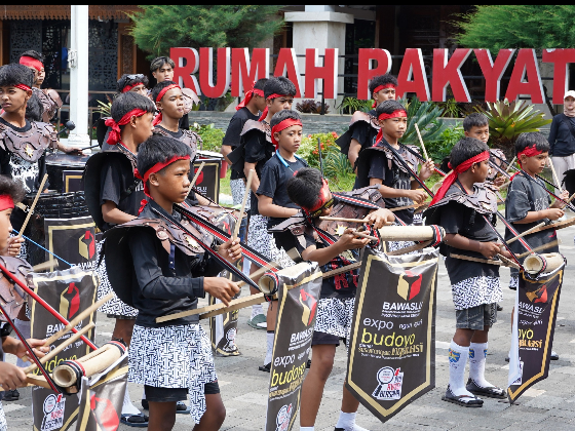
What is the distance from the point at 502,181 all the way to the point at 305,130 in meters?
11.8

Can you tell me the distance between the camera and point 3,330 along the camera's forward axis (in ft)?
11.7

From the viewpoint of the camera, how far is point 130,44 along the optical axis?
2612 centimetres

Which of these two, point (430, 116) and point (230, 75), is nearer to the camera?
point (430, 116)

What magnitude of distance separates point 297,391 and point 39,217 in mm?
2410

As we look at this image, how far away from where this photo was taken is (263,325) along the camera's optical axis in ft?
25.3

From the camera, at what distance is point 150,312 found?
158 inches

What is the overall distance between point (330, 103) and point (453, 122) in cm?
440

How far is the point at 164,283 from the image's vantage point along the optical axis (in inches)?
151

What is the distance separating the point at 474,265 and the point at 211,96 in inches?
663

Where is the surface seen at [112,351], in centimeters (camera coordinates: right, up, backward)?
(-71, -55, -355)

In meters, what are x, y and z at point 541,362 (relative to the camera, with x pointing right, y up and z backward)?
(1.67, -0.97, -5.72)

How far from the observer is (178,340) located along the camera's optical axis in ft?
13.3

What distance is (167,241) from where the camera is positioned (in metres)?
3.92

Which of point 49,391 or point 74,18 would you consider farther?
point 74,18

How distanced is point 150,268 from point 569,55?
15802 millimetres

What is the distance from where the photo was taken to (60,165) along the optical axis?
6.87 m

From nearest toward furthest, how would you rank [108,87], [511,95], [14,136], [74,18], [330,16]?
[14,136] < [74,18] < [511,95] < [330,16] < [108,87]

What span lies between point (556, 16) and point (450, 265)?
14496mm

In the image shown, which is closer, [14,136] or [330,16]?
[14,136]

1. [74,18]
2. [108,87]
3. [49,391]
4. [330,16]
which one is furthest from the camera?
[108,87]

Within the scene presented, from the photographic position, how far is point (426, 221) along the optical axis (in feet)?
19.1

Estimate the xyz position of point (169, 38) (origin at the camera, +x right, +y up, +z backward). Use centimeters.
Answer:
(-314, 472, -2341)
